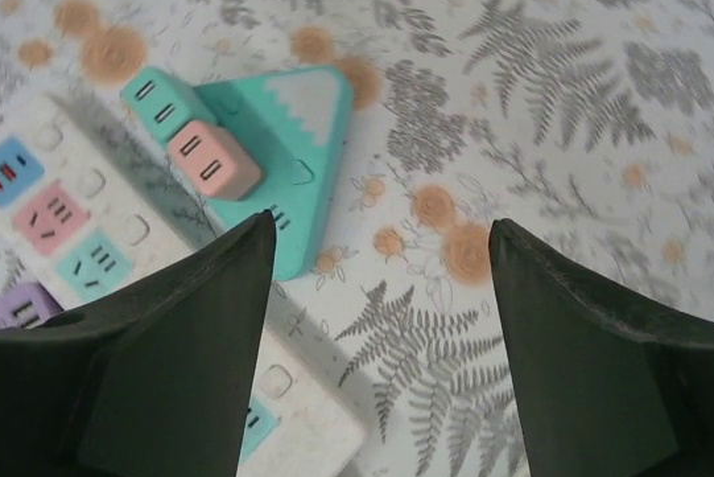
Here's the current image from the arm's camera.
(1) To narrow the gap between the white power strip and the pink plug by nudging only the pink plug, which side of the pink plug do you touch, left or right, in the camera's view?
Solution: Right
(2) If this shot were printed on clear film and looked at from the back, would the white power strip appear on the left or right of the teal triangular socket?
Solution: Right
